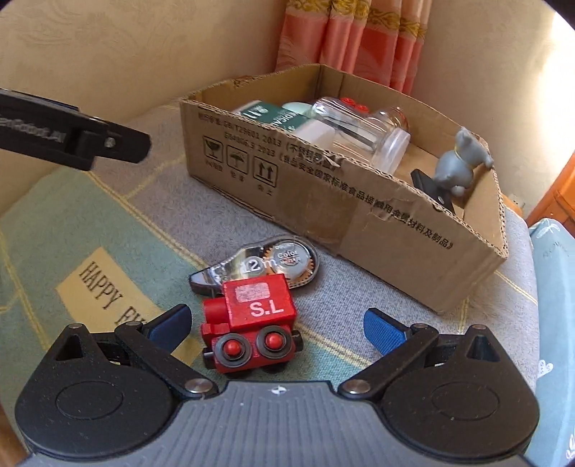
**Question:** What's the camera's distance to the red toy train @ [252, 322]?
A) 11.9cm B) 6.1cm
**Answer:** A

**Question:** The spot at pixel [244, 263] is how far from the camera?
A) 7.6cm B) 5.1cm C) 11.3cm D) 16.8cm
**Answer:** D

**Question:** Pick the farther one: the spot at pixel [365, 187] or the spot at pixel [64, 357].
A) the spot at pixel [365, 187] B) the spot at pixel [64, 357]
**Answer:** A

**Question:** Verify: the spot at pixel [221, 60] has smaller depth from the camera than the spot at pixel [502, 232].
A) Yes B) No
**Answer:** B

**Question:** Under 20cm from the camera, the spot at pixel [117, 90]?
A) No B) Yes
**Answer:** A

